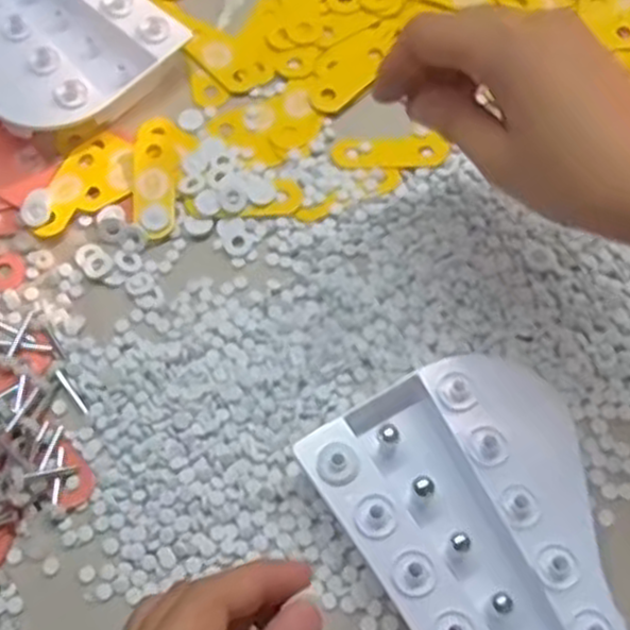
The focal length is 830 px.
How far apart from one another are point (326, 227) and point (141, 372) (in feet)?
0.42

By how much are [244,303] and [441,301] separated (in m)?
0.10

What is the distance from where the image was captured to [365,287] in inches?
17.34

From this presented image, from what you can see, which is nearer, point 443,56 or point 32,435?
point 443,56

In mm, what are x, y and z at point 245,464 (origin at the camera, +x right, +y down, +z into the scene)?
(-33, 71, 402)

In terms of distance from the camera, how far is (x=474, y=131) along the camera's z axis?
34.6 cm

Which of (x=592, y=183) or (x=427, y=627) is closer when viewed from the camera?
(x=592, y=183)

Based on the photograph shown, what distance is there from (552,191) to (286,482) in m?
0.18

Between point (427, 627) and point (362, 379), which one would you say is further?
point (362, 379)

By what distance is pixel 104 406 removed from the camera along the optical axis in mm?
411

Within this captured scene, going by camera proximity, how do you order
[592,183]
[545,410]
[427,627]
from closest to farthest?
[592,183], [427,627], [545,410]

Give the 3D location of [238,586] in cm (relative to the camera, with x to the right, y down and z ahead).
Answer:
(-2.7, 9.5, 29.8)

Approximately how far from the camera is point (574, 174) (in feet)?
1.03

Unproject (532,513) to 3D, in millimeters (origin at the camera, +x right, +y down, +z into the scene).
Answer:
(92, 84, 366)

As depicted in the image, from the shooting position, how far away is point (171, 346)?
425 mm

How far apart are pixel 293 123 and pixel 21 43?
16.2 centimetres

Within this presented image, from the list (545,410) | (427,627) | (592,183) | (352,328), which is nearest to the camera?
(592,183)

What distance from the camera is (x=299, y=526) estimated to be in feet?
1.29

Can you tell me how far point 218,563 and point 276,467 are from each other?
0.05 m

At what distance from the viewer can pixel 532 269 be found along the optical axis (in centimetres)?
44.2

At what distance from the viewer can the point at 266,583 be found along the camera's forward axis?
1.000ft

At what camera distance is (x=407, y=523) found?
366 millimetres

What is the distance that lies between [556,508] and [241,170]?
23.8cm
